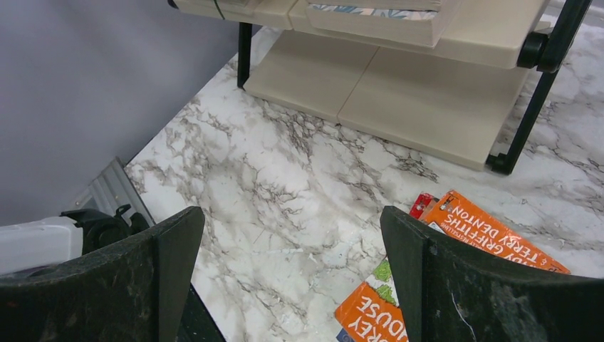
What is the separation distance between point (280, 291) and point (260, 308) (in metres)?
0.04

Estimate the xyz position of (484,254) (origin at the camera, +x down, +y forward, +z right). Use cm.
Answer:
(2.3, 8.7, 5.1)

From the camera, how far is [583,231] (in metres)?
0.35

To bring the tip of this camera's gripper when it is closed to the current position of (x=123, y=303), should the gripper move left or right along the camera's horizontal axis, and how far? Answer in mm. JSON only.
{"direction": "left", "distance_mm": 41}

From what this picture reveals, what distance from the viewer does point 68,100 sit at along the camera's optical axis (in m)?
0.61

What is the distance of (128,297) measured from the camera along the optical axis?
8.3cm

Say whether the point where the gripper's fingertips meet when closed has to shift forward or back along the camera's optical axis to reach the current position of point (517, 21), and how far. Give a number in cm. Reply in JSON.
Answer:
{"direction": "forward", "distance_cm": 8.3}

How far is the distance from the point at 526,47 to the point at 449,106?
0.22 metres

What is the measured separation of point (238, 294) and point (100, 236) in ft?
0.76

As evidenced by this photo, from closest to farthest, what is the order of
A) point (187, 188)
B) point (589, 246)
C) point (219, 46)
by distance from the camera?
point (589, 246), point (187, 188), point (219, 46)

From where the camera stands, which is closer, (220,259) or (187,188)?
(220,259)

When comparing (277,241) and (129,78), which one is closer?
(277,241)

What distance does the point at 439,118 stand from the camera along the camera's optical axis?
44.5 cm

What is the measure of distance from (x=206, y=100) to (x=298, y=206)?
362 mm

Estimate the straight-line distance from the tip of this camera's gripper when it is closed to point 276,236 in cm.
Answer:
35.6

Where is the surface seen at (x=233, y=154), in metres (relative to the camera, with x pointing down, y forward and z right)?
(-0.037, 0.601, -0.136)

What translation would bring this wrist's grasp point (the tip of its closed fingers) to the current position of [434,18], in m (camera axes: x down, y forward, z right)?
(-0.135, 0.081, 0.105)

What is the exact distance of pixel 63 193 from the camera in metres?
0.70

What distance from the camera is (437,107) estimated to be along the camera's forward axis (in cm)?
45.4

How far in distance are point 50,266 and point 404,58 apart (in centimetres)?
61.4

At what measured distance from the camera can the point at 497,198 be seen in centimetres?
39.8

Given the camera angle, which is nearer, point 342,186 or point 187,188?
point 342,186

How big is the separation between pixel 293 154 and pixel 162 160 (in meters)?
0.32

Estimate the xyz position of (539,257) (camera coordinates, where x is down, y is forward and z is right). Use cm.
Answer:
(8.3, 29.9, 23.0)

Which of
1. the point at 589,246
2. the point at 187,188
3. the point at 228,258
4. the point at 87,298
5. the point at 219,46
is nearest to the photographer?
the point at 87,298

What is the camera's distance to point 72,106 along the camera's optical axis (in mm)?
616

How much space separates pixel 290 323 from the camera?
429mm
